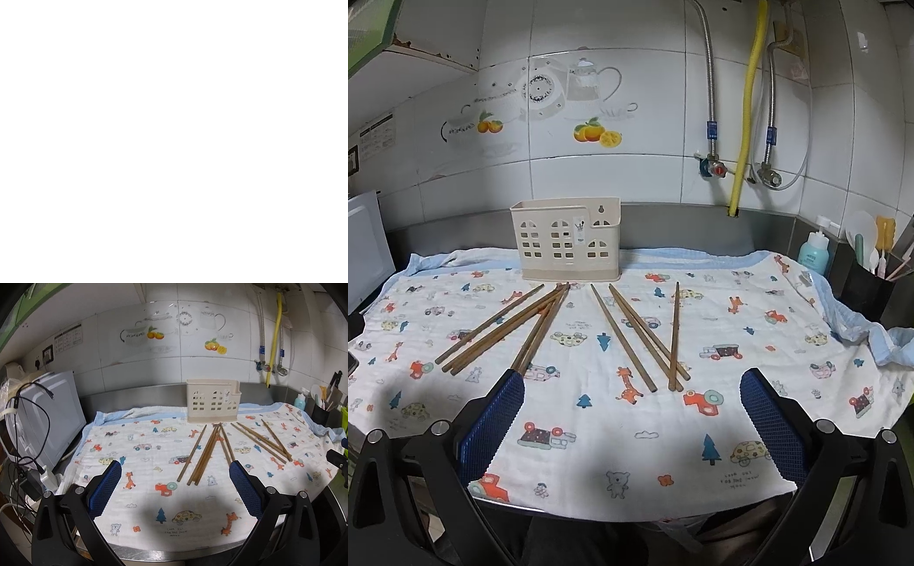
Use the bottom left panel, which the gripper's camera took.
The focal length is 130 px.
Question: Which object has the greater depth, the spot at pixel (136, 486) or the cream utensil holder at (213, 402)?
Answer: The cream utensil holder at (213, 402)

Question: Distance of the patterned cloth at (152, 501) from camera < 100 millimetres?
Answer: No

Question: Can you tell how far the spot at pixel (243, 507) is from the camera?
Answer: 195 millimetres

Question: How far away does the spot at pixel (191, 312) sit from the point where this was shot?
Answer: 390 millimetres

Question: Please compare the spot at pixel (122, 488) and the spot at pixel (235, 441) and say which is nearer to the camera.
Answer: The spot at pixel (122, 488)

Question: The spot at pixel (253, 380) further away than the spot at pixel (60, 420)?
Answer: Yes

